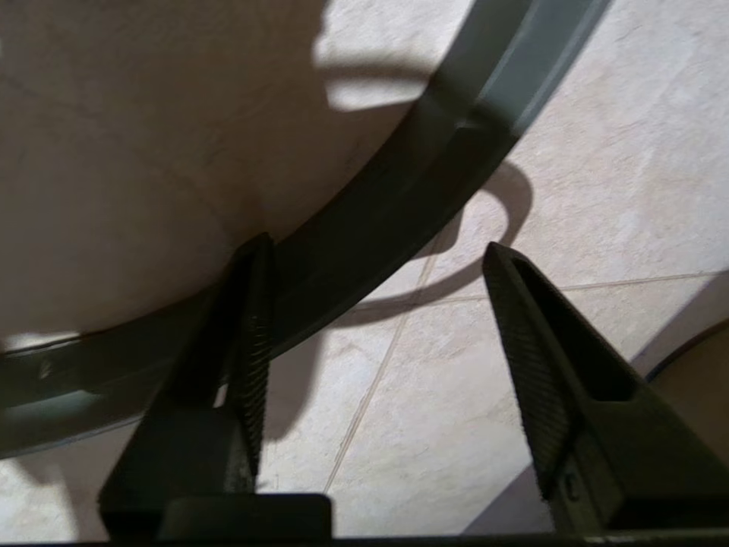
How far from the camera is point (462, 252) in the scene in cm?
15.7

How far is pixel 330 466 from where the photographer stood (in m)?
0.236

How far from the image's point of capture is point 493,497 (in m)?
0.396

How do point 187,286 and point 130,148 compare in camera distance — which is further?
point 187,286

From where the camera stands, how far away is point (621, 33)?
0.397ft

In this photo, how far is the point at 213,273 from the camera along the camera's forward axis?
12.4cm

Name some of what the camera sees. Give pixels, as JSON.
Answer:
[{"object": "ring", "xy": [390, 191]}]

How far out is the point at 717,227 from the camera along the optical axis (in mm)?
213

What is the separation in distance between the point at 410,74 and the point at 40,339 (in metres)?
0.106

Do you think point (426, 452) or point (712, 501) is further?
point (426, 452)

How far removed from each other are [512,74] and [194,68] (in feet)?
0.195

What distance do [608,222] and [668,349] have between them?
16.3 centimetres

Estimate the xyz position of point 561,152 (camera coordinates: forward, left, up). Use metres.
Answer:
(0.142, -0.056, 0.035)

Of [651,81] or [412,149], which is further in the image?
[651,81]

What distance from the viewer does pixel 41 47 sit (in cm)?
7.7

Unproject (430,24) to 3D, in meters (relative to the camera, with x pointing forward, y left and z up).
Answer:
(0.101, -0.013, 0.051)

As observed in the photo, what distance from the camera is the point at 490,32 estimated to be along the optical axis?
9.7 cm

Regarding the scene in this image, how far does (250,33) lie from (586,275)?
0.530ft
